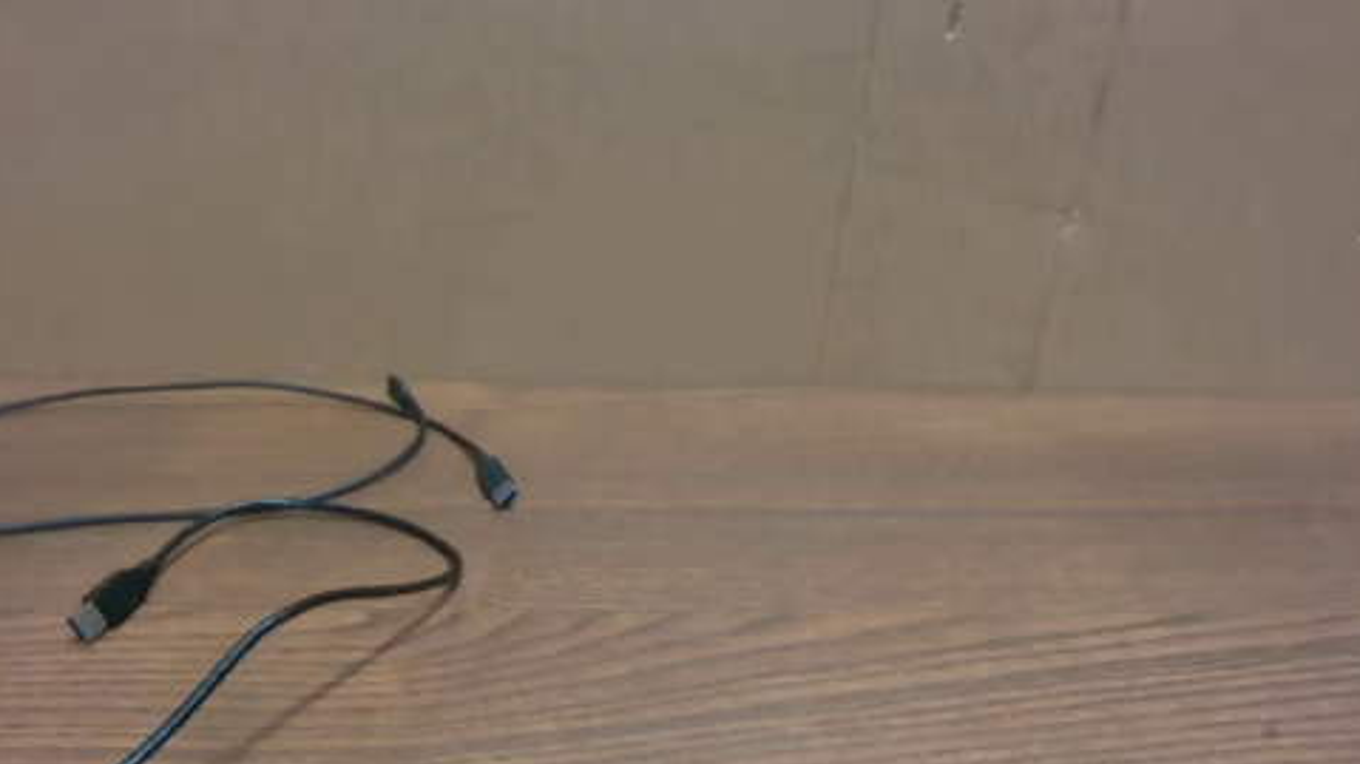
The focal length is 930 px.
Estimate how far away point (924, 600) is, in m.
0.416
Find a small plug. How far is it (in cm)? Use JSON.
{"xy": [117, 597], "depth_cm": 39.5}
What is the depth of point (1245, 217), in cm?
58.4
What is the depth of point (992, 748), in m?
0.337
